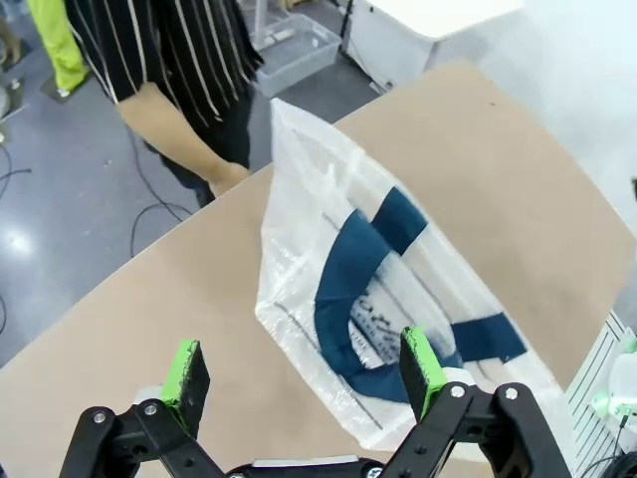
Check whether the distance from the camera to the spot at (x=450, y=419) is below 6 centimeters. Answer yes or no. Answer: No.
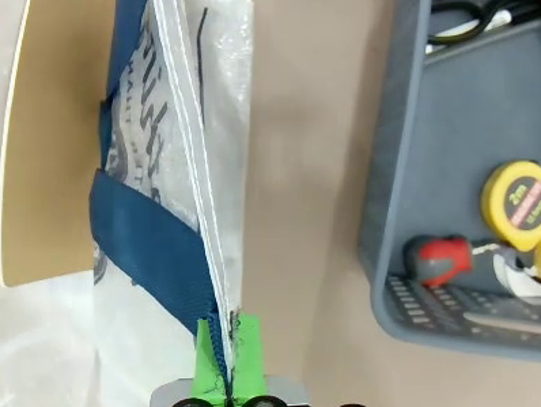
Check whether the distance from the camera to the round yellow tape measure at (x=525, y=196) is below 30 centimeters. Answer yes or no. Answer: No.
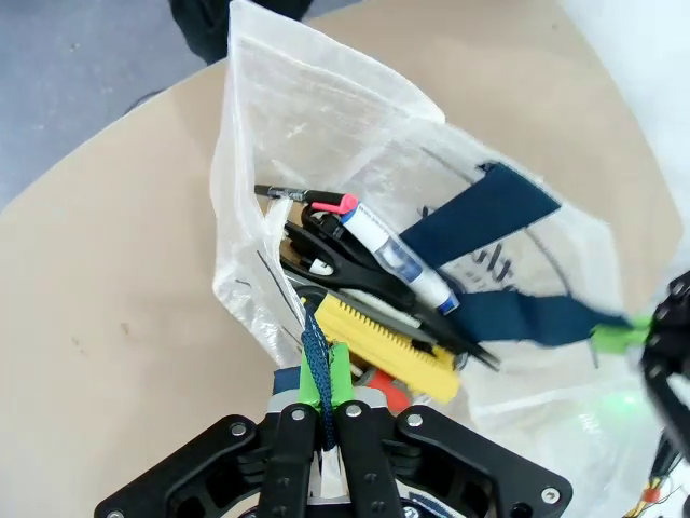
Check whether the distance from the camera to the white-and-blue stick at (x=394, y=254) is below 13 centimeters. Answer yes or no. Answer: No.
